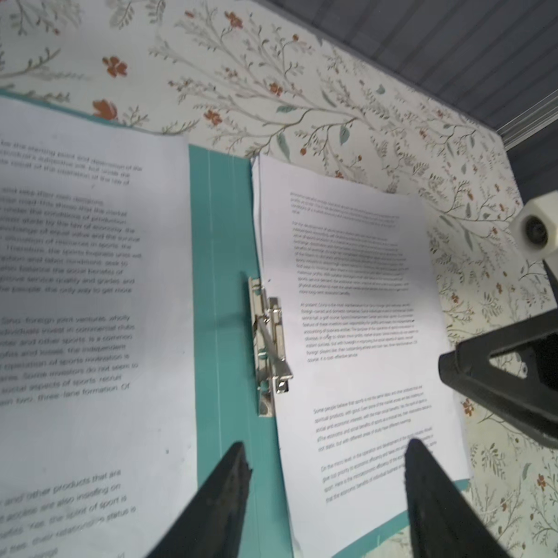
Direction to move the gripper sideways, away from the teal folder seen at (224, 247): right.
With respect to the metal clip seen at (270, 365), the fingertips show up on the right side of the frame.
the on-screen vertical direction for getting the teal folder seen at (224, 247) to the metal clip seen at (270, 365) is down
